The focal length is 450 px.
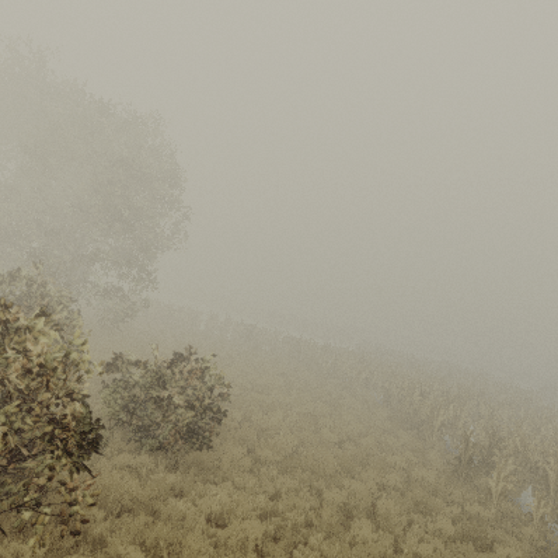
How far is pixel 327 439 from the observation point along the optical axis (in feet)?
48.9

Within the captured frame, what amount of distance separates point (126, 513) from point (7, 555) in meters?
2.30

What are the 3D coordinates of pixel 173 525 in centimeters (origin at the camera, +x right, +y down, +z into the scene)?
(-181, 425, 841)

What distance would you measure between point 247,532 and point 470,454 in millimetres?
8827

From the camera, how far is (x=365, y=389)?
24819 millimetres

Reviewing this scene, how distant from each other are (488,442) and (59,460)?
13.7 meters

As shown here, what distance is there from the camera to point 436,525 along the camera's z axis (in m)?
10.1

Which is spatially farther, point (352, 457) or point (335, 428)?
point (335, 428)

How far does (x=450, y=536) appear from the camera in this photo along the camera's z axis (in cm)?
1023

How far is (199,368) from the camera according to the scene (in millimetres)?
12020

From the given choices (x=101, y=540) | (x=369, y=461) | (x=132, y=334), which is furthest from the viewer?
(x=132, y=334)

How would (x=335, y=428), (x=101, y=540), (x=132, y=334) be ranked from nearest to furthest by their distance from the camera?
1. (x=101, y=540)
2. (x=335, y=428)
3. (x=132, y=334)

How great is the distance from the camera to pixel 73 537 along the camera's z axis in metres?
7.08

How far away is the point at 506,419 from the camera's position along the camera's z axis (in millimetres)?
22971

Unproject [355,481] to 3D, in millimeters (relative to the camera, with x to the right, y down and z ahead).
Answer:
(1895, 4866, 11310)

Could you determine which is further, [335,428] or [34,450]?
[335,428]

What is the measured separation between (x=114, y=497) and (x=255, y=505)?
8.97 feet

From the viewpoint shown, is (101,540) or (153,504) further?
(153,504)

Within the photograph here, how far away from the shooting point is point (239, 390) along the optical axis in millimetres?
18436

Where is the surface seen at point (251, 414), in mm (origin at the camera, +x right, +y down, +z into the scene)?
(-839, 4363, 15244)

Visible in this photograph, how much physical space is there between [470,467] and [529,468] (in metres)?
1.88

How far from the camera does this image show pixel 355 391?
24.2m
